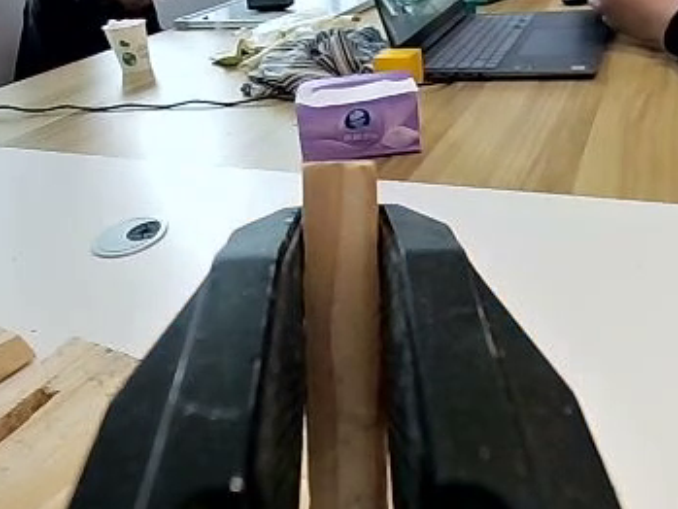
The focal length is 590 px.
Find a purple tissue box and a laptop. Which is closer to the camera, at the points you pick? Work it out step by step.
Purple tissue box: at (352, 117), depth ≈ 56.9 cm
Laptop: at (546, 45), depth ≈ 82.6 cm
Comparison: 56.9 < 82.6
Closer to the camera: purple tissue box
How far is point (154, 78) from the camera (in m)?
1.04
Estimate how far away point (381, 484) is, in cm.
9.2
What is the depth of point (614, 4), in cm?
80.2
